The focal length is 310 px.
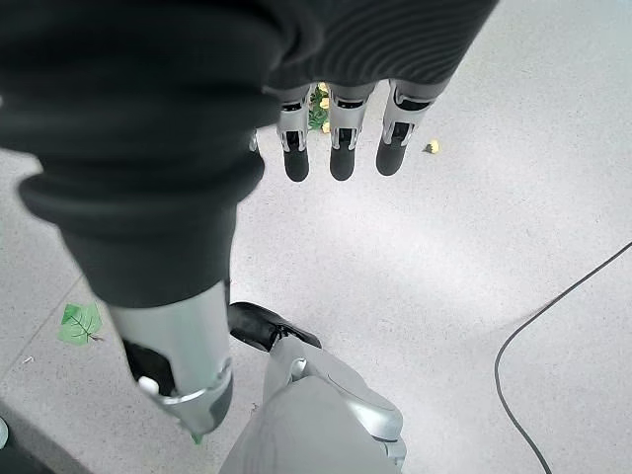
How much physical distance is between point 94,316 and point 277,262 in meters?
0.34

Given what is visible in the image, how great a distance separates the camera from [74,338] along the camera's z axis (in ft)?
1.83

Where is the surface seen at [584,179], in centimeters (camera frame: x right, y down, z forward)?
(58.2, -15.1, 63.8)

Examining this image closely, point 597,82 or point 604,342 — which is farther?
point 597,82

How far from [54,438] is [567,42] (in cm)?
130.7

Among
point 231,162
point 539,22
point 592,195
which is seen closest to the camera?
point 231,162

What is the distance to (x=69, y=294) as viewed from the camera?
0.57m

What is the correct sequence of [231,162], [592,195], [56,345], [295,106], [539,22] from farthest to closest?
[539,22], [592,195], [56,345], [295,106], [231,162]

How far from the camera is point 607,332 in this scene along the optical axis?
0.59 metres

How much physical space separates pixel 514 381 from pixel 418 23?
67.7 cm

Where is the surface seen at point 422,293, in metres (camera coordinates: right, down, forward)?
(0.229, 0.078, 0.589)

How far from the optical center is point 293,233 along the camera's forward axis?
60.5 centimetres

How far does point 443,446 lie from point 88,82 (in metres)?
0.68

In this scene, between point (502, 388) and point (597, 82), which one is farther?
point (597, 82)

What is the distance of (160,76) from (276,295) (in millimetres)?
547

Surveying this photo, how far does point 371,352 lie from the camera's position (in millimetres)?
568

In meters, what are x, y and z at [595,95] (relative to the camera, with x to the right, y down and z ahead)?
(0.647, -0.345, 0.673)

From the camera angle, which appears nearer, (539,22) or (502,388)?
(502,388)

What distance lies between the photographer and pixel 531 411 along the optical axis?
21.99 inches

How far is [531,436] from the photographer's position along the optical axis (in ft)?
1.81

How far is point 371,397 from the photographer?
30.1 centimetres

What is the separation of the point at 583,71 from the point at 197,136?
38.63 inches

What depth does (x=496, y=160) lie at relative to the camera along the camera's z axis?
64.0cm
